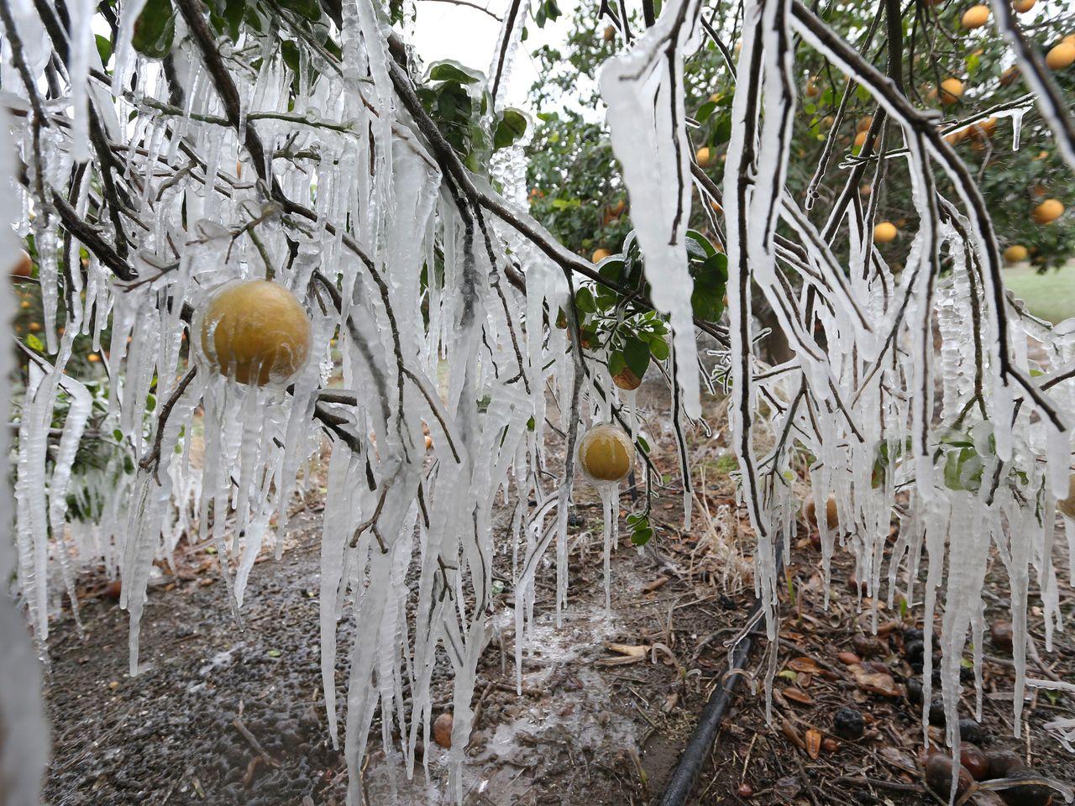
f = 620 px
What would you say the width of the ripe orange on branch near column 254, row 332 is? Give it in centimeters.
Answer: 7.8
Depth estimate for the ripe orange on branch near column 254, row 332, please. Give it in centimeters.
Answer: 40.6
